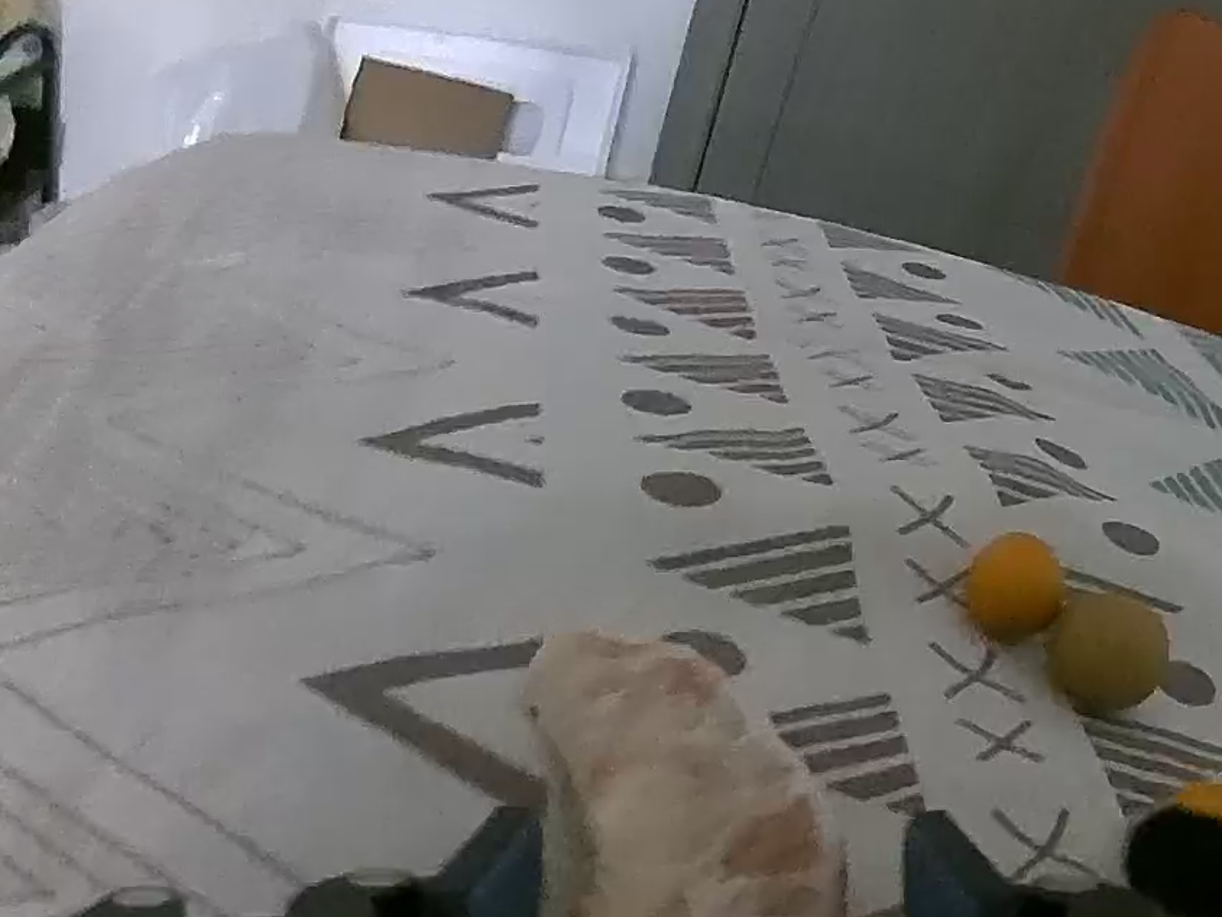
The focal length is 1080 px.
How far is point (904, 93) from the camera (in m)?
1.519
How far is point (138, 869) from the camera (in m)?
0.141
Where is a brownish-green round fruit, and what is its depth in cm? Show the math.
Pixel: (1111, 648)
Edge pixels: (1106, 712), (1110, 595)
Size in the image = sqrt((1110 - 1106)^2 + (712 - 595)^2) = 117 px
Physical size: about 2.6 cm
Depth = focal length * physical size / size in the image = 1080 * 2.6 / 117 = 24.0 cm
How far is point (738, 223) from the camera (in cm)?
41.4
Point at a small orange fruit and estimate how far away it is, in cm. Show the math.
Pixel: (1014, 589)
Edge pixels: (986, 546), (1042, 630)
Size in the image = sqrt((1042 - 986)^2 + (630 - 546)^2) = 101 px
Physical size: about 2.3 cm
Depth = focal length * physical size / size in the image = 1080 * 2.3 / 101 = 24.6 cm
